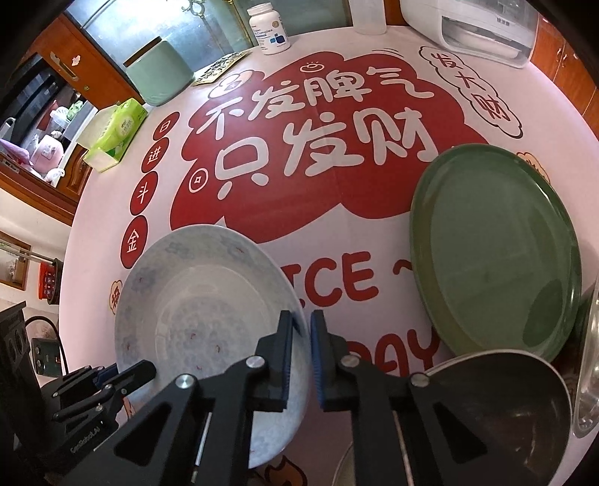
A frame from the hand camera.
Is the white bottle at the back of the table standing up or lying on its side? The white bottle is standing upright.
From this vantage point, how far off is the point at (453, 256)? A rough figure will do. Close to 122 millimetres.
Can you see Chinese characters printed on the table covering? Yes, in several places.
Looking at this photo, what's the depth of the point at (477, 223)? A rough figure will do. 123 millimetres.
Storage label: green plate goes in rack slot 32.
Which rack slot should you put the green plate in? Rack slot 32.
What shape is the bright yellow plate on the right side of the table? That plate is green, not yellow; it's round.
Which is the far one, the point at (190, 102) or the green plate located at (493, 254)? The point at (190, 102) is further away.
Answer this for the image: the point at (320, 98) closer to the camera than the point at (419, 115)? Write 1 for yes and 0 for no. 0
